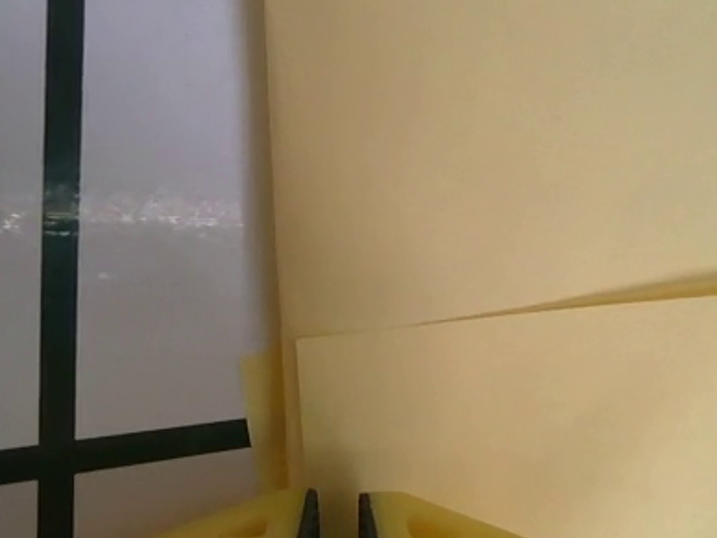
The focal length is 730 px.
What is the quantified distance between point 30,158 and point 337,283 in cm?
4.2

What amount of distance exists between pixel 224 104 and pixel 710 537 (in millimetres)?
142

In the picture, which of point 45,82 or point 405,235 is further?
point 405,235

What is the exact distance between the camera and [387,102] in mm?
101

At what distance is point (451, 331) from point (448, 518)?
0.035 m

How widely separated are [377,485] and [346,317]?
25mm

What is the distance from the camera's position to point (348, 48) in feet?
0.316

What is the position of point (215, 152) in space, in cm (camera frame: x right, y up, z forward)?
(-1.8, 1.4, 8.9)

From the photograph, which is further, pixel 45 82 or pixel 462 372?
pixel 462 372

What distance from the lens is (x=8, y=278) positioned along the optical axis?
7.7 centimetres

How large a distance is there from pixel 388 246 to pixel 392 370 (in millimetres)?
18

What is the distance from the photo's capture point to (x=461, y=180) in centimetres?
10.9

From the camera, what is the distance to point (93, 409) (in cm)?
8.3

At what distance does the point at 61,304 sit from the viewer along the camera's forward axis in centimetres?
8.0

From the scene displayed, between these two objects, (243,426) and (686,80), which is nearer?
(243,426)

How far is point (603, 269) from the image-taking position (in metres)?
0.129

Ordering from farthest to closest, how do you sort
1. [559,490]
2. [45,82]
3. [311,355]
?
[559,490]
[311,355]
[45,82]

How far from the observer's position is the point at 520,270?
11.8cm

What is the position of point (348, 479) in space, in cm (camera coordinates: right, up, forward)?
(-0.1, -2.9, 10.3)

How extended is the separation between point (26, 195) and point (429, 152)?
55 mm

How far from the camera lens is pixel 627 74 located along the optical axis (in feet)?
0.423

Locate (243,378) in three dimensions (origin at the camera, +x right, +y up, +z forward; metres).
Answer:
(-0.015, -0.014, 0.094)

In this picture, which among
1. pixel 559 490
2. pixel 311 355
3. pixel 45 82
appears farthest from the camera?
pixel 559 490
